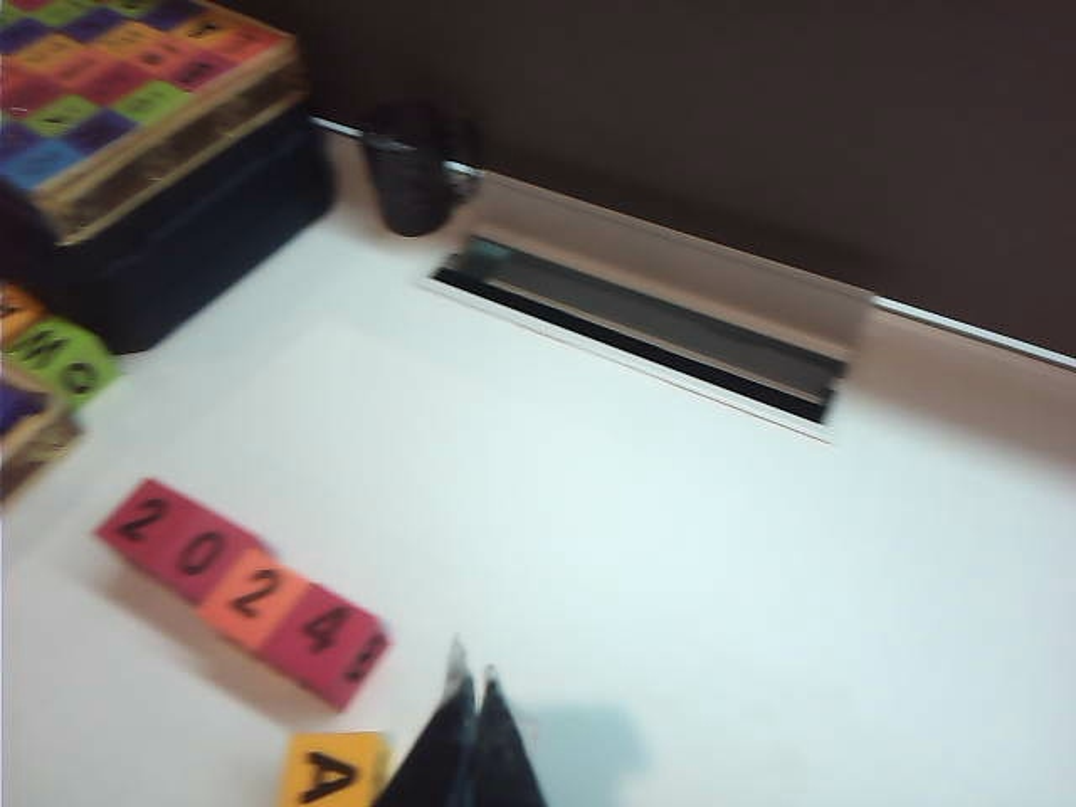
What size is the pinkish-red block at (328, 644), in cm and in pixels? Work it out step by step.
True size ≈ 6.1 cm
Opposite edges: (286, 615), (368, 672)
Size in pixels = sqrt((368 - 286)^2 + (672 - 615)^2) = 100 px
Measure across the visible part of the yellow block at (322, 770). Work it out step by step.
True size ≈ 5.4 cm
Opposite edges: (284, 770), (385, 770)
Size in pixels = 385 - 284 = 101 px
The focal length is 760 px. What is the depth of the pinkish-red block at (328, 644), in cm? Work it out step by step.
Depth = focal length * true size / size in pixels = 760 * 6.1 / 100 = 46.4 cm
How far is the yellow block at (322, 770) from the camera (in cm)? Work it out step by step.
Depth = focal length * true size / size in pixels = 760 * 5.4 / 101 = 40.6 cm
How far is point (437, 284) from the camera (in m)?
0.705
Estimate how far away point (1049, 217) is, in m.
0.525
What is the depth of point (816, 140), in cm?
56.3
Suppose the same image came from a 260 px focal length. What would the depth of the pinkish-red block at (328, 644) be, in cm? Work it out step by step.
Depth = focal length * true size / size in pixels = 260 * 6.1 / 100 = 15.9 cm
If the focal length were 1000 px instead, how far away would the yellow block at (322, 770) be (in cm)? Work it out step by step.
Depth = focal length * true size / size in pixels = 1000 * 5.4 / 101 = 53.5 cm
